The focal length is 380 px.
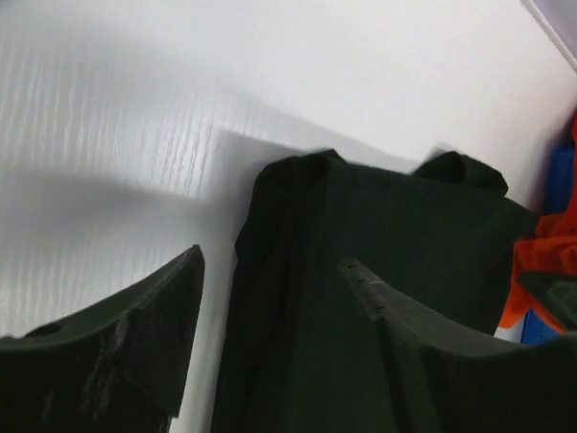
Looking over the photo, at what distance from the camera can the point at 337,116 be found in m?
0.22

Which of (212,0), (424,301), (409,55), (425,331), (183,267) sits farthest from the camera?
(424,301)

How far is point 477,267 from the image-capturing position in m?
0.32

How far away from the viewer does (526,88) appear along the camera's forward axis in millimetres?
343

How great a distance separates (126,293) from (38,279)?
2.84 inches

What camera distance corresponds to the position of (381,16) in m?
0.22

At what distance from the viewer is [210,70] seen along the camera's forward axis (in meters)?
0.17

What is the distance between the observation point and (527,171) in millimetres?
386

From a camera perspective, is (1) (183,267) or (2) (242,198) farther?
(2) (242,198)

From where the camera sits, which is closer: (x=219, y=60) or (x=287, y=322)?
(x=219, y=60)

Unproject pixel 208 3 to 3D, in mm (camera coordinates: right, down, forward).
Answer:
(-34, -90, 158)

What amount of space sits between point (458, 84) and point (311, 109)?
141 mm

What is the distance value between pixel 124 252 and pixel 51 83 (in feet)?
0.23

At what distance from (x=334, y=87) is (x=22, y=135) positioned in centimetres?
14.9

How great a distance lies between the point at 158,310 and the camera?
9.6cm

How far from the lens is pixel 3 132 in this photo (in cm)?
12.8

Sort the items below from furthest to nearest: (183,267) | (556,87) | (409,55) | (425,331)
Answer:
1. (556,87)
2. (409,55)
3. (183,267)
4. (425,331)

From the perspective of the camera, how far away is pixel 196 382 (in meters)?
0.20

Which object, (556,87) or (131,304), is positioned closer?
(131,304)

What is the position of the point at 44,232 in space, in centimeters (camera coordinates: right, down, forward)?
(-9.4, 0.6, 14.3)

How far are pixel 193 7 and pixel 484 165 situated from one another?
269 mm

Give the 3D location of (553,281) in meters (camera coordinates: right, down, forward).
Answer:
(0.253, 0.062, 0.357)

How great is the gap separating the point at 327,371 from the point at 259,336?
4.8 centimetres
